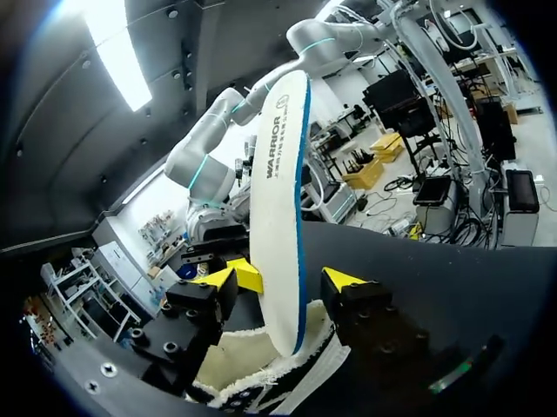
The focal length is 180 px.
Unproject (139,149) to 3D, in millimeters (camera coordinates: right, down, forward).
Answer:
(-3555, -1379, 3513)

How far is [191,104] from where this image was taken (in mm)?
3525

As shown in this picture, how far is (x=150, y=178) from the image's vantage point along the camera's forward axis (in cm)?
380.5

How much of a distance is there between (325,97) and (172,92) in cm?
456.4

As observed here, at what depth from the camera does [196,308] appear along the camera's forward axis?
6.9 centimetres

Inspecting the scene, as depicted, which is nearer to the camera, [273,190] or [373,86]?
[273,190]

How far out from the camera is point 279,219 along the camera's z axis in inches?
4.81

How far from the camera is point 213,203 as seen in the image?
1.230 feet

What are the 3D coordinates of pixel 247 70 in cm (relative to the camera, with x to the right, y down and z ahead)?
(-82.4, -338.7, 371.8)

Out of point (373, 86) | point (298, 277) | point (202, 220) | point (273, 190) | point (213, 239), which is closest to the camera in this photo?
point (298, 277)

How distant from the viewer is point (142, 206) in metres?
3.830

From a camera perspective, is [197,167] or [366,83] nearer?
[197,167]

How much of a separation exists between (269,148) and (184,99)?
174.39 inches

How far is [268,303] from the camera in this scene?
13.5 cm

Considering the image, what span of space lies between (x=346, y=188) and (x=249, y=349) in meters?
1.840

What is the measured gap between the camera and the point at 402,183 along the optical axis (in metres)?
1.599

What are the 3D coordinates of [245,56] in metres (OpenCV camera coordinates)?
(-0.769, -3.330, 3.083)

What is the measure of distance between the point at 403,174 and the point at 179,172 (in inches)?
84.64

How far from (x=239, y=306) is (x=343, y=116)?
19.855 feet

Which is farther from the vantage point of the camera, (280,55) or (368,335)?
(280,55)

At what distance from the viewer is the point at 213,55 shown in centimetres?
247.3

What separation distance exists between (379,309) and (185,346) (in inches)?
3.22

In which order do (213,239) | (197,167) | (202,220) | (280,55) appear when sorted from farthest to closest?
1. (280,55)
2. (197,167)
3. (202,220)
4. (213,239)
